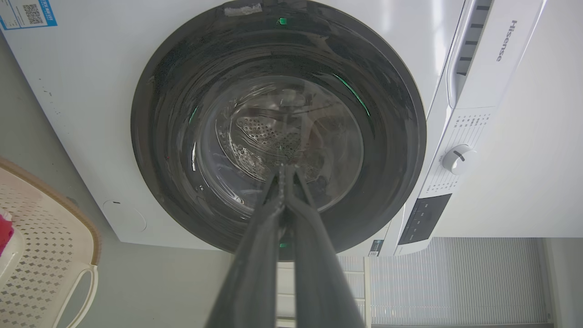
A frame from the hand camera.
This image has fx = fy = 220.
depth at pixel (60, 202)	340 millimeters
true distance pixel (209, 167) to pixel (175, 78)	182 millimeters
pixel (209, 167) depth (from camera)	450 millimeters
